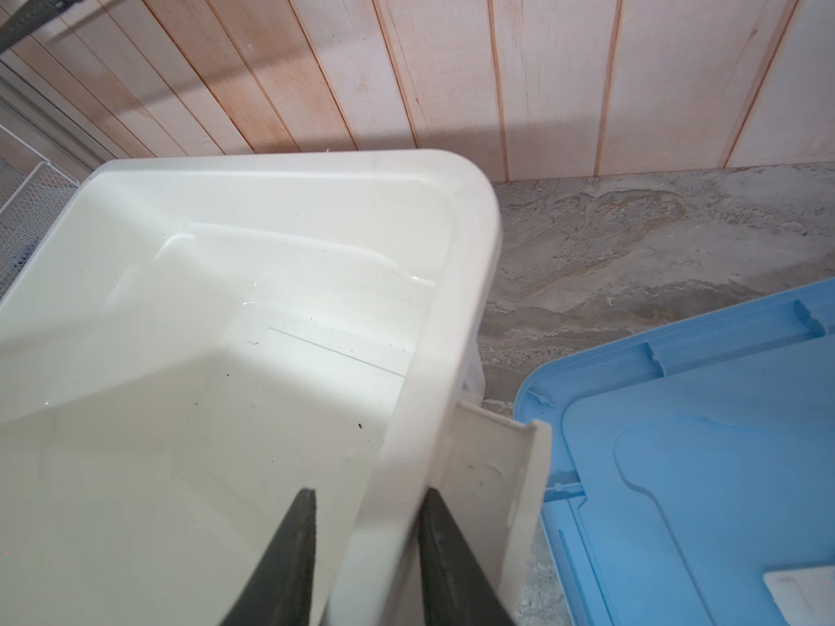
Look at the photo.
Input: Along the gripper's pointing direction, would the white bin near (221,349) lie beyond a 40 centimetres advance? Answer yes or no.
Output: no
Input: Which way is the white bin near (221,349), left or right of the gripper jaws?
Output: left
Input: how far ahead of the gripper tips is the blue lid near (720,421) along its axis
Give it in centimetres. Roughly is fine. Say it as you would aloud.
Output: eight centimetres
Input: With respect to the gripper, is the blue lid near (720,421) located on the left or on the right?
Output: right
